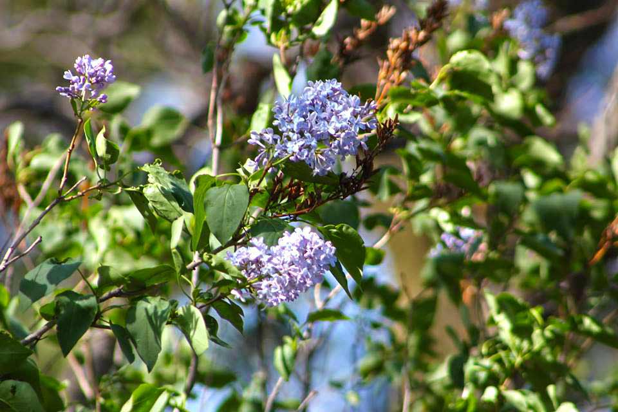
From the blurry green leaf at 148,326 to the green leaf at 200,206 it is 11 cm.
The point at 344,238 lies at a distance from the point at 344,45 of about 33 cm.
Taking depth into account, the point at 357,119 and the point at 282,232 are 11 cm apart.
